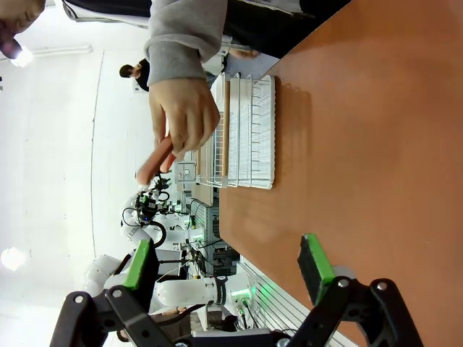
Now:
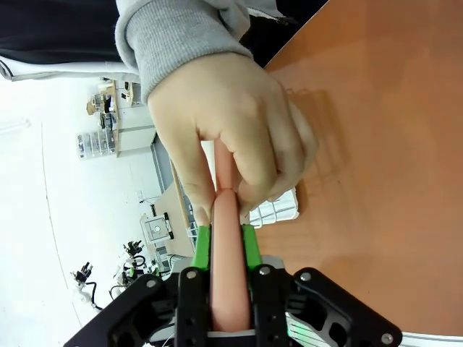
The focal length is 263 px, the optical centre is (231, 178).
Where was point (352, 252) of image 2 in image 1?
[296, 228]
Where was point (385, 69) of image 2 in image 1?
[349, 88]
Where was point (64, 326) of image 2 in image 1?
[79, 241]
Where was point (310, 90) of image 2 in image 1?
[301, 89]
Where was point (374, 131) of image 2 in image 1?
[329, 136]
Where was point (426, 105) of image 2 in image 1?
[367, 127]
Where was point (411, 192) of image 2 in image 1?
[340, 194]
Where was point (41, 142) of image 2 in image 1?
[100, 69]
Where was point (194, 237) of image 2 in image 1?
[214, 187]
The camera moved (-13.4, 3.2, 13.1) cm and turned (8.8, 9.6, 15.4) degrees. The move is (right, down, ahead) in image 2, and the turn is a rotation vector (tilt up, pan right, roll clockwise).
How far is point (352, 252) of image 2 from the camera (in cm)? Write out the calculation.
In image 1: (296, 228)
Lens distortion: too large to triangulate
Depth by eye ≈ 43.4 cm
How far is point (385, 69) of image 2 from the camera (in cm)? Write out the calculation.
In image 1: (349, 88)
Lens distortion: too large to triangulate
Depth by eye ≈ 31.5 cm
